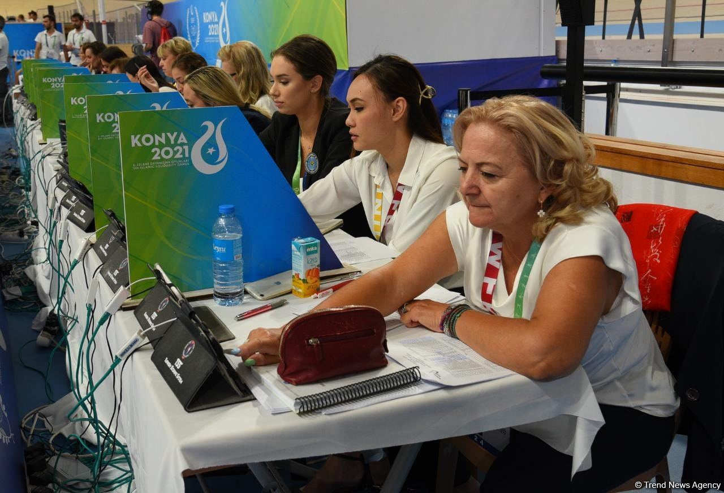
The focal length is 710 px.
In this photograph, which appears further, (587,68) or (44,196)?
(44,196)

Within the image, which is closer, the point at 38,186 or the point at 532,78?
the point at 38,186

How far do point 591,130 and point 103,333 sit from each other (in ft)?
21.6

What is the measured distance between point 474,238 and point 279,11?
4.41m

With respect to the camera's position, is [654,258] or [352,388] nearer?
[352,388]

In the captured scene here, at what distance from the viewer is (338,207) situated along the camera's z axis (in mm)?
2449

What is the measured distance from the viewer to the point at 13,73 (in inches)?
510

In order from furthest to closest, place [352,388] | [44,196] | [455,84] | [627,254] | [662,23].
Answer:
[662,23] > [455,84] > [44,196] > [627,254] > [352,388]

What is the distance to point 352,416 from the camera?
1139 mm

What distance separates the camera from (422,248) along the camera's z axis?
5.35ft

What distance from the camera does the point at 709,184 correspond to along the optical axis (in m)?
2.41

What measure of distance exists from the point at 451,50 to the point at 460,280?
3.12 meters

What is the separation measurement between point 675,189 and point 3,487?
2292 mm

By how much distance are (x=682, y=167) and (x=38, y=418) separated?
2397mm

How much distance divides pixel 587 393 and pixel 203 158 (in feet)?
3.18

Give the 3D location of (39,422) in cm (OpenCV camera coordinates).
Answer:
(-110, 60, 242)

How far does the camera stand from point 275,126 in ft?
10.3

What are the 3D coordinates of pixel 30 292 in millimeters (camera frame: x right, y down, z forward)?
(-1795, 250, 3844)

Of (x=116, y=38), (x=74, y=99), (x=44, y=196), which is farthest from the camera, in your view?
(x=116, y=38)

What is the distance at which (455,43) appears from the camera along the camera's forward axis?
475 centimetres

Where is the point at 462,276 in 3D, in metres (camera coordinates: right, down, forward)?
(0.29, 0.08, 2.01)

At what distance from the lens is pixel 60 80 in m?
4.42

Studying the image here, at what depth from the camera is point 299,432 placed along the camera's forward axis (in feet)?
3.62
